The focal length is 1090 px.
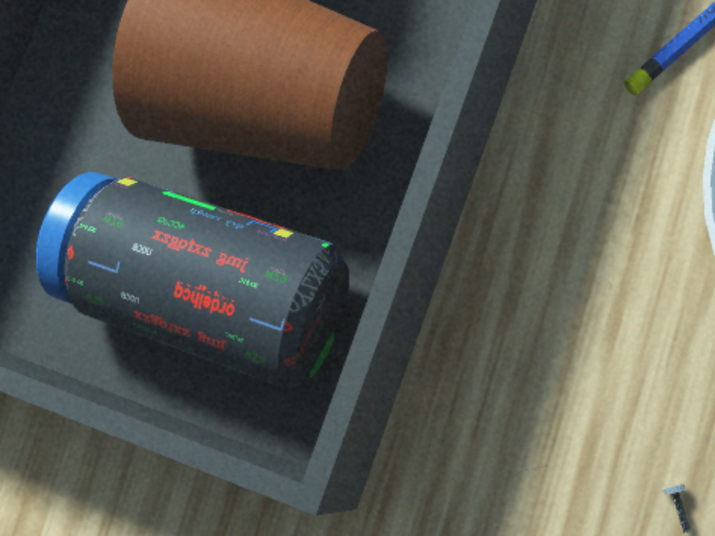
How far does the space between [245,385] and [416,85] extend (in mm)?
167

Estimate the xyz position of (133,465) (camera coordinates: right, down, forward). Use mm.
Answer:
(-109, 97, 529)

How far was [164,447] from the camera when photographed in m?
0.449

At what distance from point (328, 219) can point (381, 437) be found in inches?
4.25

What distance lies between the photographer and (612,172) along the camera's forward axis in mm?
504

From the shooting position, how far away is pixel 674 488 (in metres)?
0.464

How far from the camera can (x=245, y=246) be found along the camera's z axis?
46.6 centimetres

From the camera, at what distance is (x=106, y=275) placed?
476mm

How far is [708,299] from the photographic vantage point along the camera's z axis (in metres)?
0.485

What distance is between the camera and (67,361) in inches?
21.40

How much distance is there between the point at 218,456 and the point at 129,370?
0.111 m

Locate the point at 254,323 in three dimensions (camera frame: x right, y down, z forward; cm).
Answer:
(-4.3, 2.4, 45.6)

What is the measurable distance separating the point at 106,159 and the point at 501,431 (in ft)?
0.796

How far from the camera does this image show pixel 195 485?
20.50 inches

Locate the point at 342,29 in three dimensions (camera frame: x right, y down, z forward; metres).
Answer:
(-0.006, -0.102, 0.467)

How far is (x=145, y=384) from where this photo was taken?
0.532 metres
